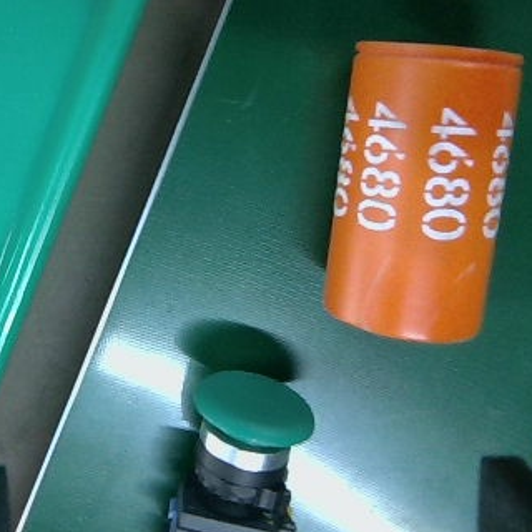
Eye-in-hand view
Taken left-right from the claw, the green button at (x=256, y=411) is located 1.1 centimeters to the right.
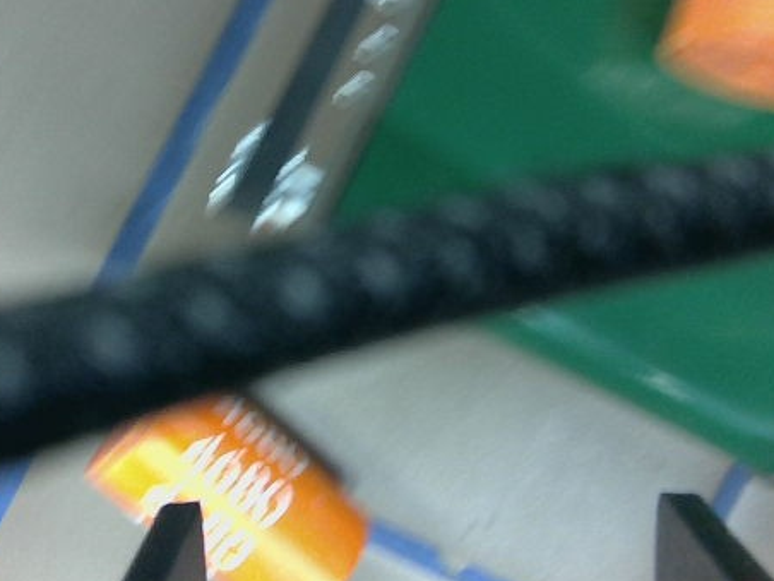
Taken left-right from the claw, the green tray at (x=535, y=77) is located 3.3 centimeters to the right.
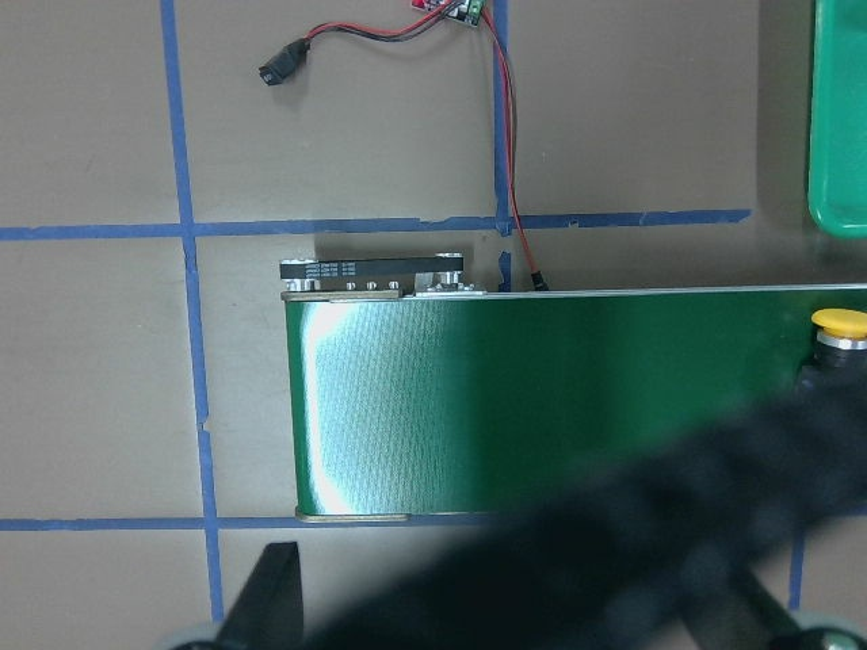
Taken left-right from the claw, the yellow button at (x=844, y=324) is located 24.9 centimeters to the right.
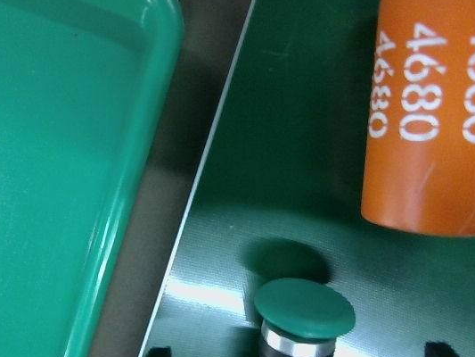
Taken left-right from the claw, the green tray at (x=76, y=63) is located 11.0 centimeters to the left.
